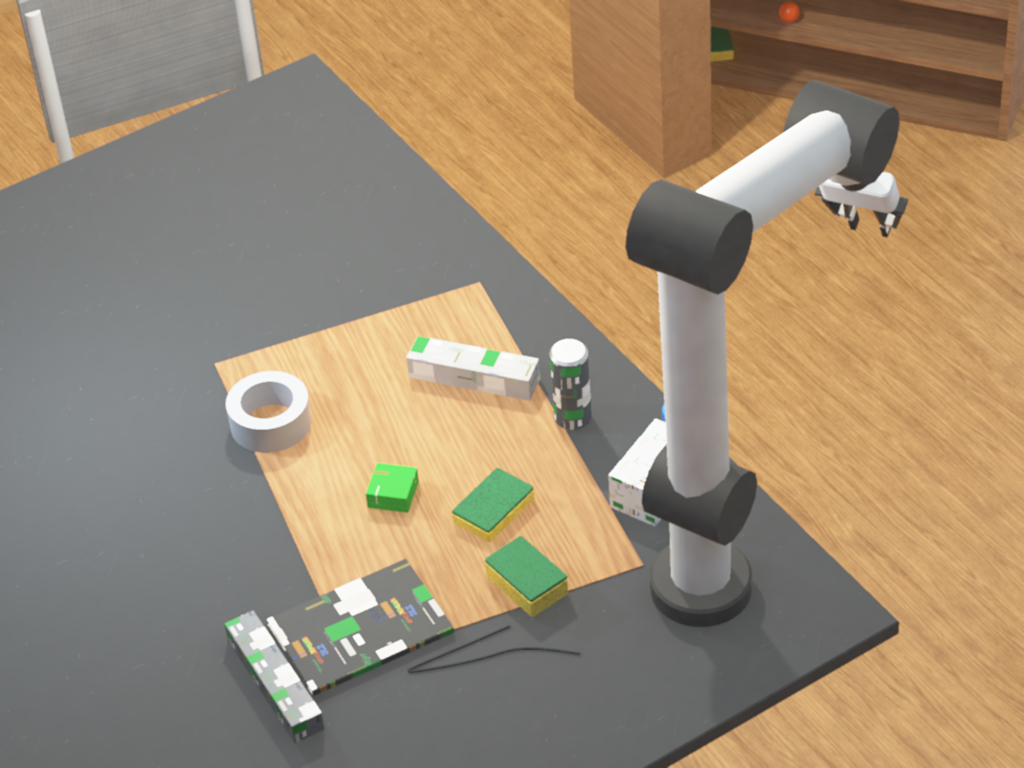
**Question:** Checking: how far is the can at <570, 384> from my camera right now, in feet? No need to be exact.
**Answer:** 12 feet

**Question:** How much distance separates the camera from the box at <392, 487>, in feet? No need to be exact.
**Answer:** 12 feet

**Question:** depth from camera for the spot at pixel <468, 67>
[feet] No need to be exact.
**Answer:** 19 feet

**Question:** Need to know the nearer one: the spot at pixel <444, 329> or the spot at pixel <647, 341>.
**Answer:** the spot at pixel <444, 329>

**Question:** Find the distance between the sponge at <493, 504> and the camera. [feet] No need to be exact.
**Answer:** 12 feet

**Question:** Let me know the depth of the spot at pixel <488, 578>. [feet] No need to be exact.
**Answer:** 12 feet

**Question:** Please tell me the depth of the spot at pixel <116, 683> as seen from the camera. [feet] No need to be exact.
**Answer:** 11 feet

